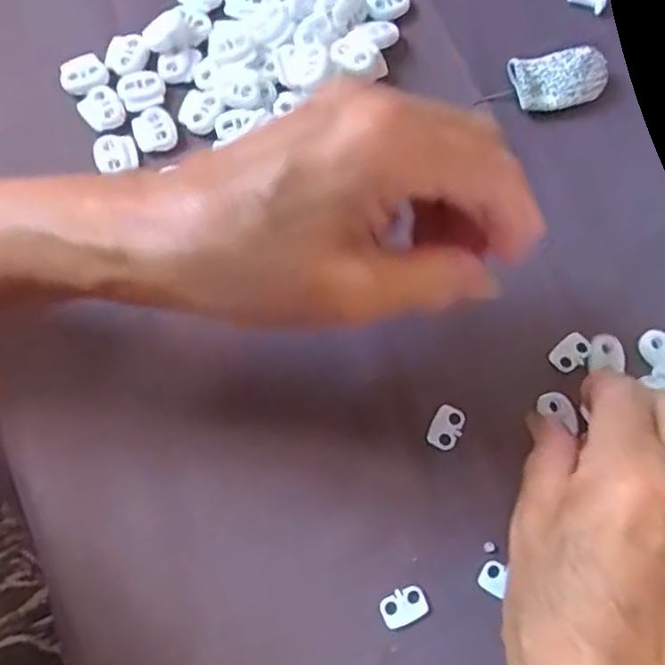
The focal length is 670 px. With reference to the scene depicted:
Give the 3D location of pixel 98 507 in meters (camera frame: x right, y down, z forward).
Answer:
(-0.095, 0.071, 0.273)

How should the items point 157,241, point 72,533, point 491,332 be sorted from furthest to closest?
point 491,332
point 72,533
point 157,241

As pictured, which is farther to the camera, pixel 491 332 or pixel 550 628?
pixel 491 332

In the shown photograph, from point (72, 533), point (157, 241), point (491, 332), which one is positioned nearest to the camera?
point (157, 241)

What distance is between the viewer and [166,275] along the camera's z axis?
0.633 ft

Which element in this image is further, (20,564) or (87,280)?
(20,564)

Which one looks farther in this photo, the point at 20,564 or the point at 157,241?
the point at 20,564

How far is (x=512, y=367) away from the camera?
299mm

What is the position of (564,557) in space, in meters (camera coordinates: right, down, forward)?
(0.074, 0.071, 0.214)

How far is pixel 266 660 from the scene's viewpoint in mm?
268

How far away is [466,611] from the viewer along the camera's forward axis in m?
0.273

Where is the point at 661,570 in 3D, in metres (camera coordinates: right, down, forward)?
(0.097, 0.070, 0.199)

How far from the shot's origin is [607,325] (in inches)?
12.00

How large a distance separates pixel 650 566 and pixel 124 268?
177 millimetres

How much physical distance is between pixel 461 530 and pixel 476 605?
30 mm

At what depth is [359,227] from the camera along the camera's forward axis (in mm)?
194

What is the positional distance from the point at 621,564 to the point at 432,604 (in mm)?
95

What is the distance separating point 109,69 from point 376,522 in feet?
0.812

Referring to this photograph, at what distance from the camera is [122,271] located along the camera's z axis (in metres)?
0.194

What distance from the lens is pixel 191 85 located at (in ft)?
1.077

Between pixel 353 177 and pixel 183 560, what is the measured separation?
6.88 inches

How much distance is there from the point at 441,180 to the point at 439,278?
0.030 m

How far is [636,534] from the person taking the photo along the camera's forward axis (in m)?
0.201
